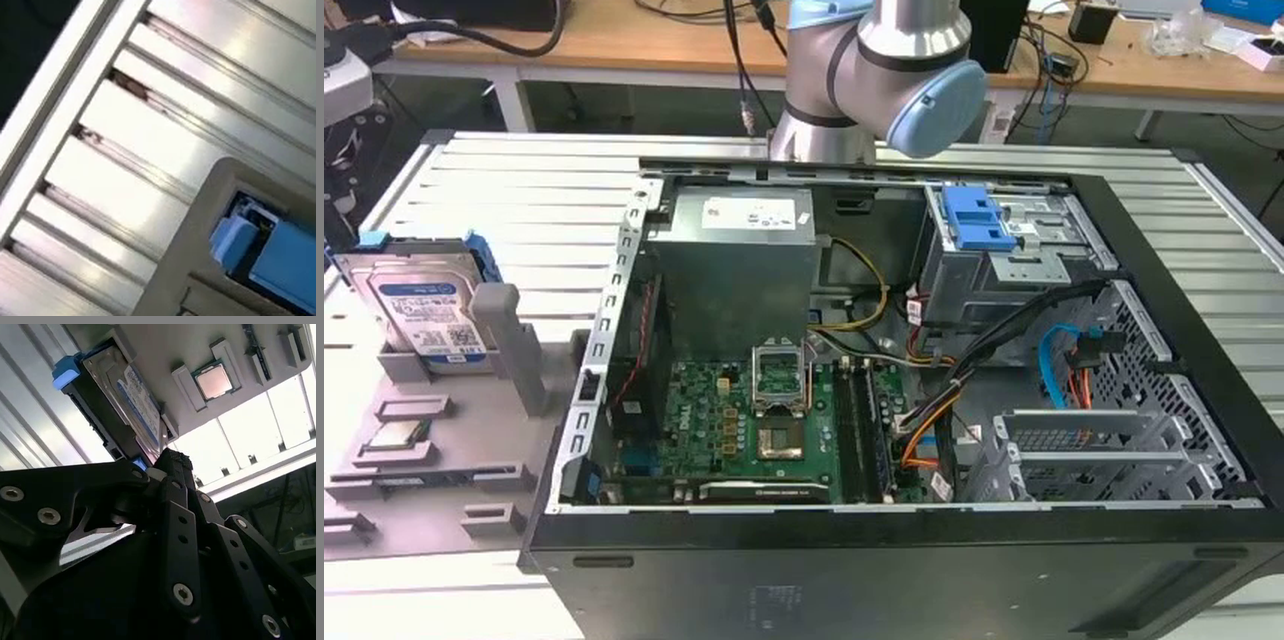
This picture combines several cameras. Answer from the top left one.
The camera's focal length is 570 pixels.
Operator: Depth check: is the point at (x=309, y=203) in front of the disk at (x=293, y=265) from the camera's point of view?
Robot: no
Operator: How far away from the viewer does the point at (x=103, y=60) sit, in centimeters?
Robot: 35.5 cm
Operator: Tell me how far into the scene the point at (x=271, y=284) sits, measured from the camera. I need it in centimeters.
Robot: 17.8 cm
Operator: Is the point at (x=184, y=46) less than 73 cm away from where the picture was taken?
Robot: yes
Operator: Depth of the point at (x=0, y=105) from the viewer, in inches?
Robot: 48.3 in
